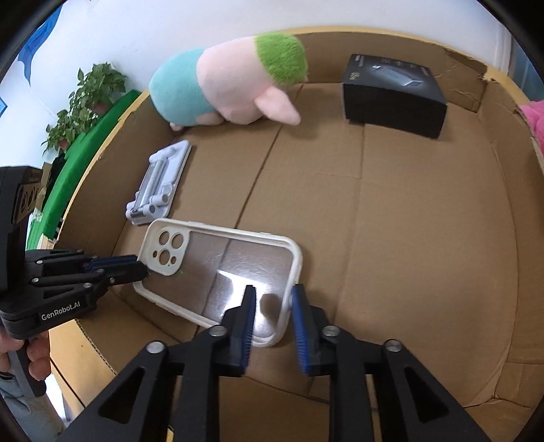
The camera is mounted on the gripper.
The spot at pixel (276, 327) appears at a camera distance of 124 millimeters.
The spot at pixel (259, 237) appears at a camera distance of 149 millimeters.
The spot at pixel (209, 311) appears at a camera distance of 144 millimeters.
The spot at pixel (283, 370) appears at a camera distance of 116 millimeters.
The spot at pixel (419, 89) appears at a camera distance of 112 millimeters.
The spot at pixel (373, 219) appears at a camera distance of 136 millimeters.
